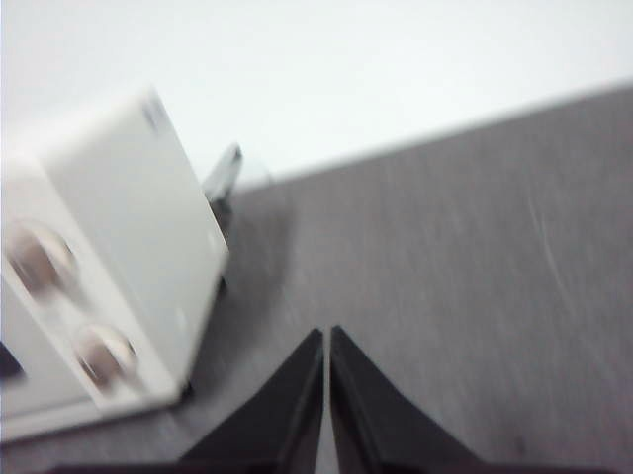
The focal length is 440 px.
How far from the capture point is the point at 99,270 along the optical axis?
10.67 inches

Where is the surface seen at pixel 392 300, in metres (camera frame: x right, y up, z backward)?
(0.060, -0.057, -0.392)

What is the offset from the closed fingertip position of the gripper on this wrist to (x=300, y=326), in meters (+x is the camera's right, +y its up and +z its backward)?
(-0.023, -0.051, -0.274)

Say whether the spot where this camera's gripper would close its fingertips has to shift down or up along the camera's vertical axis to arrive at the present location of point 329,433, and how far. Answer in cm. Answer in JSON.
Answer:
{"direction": "down", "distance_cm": 10.0}

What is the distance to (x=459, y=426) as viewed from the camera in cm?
27.2

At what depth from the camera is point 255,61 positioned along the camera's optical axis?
0.664m

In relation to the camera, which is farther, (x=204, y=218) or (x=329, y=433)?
(x=204, y=218)

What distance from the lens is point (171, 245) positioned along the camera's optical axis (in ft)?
1.195

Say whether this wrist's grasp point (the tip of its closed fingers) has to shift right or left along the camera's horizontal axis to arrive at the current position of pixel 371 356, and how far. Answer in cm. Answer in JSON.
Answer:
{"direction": "right", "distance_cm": 3.5}

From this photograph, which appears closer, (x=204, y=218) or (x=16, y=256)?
(x=16, y=256)

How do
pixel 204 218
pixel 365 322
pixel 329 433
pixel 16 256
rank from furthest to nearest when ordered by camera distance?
pixel 204 218
pixel 365 322
pixel 329 433
pixel 16 256

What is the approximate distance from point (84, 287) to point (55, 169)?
7.4 centimetres

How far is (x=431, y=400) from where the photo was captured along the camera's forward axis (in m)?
0.293

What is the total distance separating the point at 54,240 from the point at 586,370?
33.1cm

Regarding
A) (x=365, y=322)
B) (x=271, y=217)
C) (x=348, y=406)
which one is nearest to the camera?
(x=348, y=406)

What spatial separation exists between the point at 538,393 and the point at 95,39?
71.1 cm

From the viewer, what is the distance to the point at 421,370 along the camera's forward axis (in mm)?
315

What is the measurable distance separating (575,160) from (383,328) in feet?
1.114

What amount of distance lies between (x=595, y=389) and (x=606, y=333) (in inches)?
1.99

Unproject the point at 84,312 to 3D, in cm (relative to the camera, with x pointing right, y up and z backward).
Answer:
(-15.2, -4.9, -28.5)

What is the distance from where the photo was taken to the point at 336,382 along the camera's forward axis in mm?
102

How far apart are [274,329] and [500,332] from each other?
7.49 inches

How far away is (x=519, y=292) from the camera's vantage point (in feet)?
1.173

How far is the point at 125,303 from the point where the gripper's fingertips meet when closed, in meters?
0.206

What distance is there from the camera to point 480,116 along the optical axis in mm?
698

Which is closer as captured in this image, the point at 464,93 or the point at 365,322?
the point at 365,322

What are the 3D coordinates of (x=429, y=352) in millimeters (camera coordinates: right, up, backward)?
(78, -86, -329)
